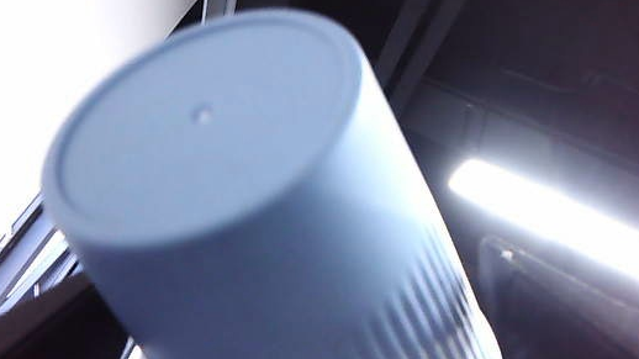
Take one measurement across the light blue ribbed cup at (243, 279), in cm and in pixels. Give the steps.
Actual size ≈ 5.9 cm
Opposite edges: (131, 333), (428, 191)
Apparent size = sqrt((428 - 131)^2 + (333 - 191)^2) = 329 px
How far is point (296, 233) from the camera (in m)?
0.08
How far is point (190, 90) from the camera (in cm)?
10.1
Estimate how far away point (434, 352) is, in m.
0.10
